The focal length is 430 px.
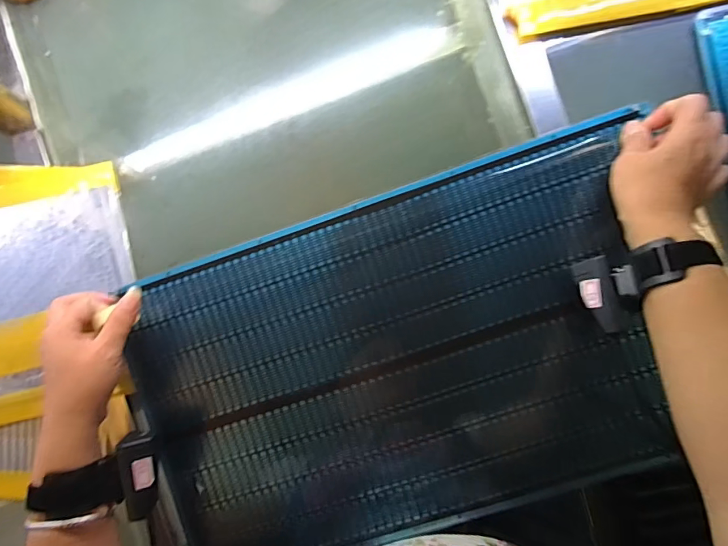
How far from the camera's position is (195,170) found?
0.435 m

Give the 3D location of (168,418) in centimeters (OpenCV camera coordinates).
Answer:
(-19.8, 14.7, 40.5)

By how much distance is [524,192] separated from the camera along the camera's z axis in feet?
1.435

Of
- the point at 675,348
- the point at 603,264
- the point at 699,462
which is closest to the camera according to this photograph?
the point at 699,462

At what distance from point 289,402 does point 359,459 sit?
8.8 cm

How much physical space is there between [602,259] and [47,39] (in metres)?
0.591

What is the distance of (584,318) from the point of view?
0.419m

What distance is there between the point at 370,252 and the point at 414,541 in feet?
0.917

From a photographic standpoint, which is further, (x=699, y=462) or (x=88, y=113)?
(x=88, y=113)

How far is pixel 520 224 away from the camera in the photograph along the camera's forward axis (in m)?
0.435

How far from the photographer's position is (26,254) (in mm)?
408

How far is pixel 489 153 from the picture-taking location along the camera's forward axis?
0.439 meters

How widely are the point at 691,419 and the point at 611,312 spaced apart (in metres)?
0.107

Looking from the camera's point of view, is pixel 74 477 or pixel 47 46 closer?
pixel 74 477

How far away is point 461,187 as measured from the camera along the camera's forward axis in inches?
17.17

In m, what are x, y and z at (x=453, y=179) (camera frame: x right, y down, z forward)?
(0.084, -0.088, 0.435)

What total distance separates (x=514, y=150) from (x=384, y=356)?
23.5cm

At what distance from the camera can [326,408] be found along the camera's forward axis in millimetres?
413

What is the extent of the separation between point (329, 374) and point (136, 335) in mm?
198

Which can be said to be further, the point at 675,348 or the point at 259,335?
the point at 259,335

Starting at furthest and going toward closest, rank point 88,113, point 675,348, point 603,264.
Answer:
point 88,113
point 603,264
point 675,348

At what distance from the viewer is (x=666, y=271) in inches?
13.62

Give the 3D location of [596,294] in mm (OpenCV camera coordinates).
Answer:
(201, 21, 394)
